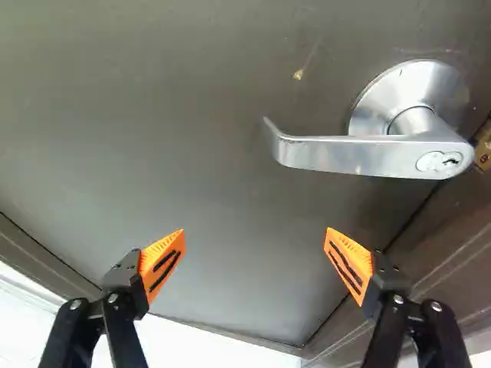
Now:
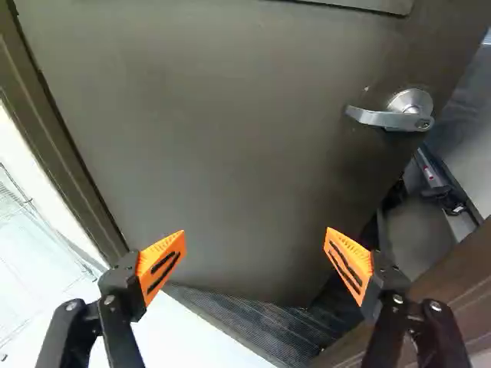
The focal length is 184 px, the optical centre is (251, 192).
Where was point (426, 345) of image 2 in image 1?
on the gripper
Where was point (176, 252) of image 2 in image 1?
on the gripper
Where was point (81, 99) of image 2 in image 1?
out of view
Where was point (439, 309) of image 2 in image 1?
on the gripper
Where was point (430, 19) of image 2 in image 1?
out of view
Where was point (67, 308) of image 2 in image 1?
on the gripper
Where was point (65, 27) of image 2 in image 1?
out of view
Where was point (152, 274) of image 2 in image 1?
on the gripper
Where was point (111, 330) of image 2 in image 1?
on the gripper
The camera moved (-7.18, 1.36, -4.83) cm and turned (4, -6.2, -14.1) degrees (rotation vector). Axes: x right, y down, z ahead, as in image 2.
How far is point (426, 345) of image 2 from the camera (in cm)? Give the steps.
Match in image 1: it moves with the camera, so can't triangulate
Depth by eye ≈ 9.4 cm
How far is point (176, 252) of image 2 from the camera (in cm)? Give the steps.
Match in image 1: it moves with the camera, so can't triangulate
Depth by eye ≈ 17.0 cm
